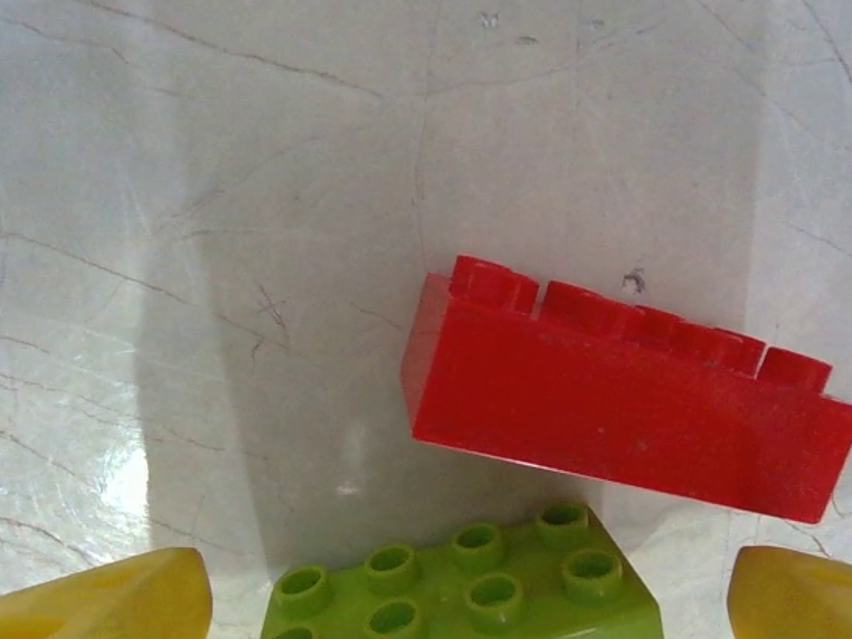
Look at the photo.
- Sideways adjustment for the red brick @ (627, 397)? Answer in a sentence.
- Seen from the wrist camera, the red brick @ (627, 397) is offset from the fingertips by 0.8 inches right.
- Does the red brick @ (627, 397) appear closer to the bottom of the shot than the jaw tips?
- Nope.
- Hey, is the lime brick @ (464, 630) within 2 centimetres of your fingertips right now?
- yep
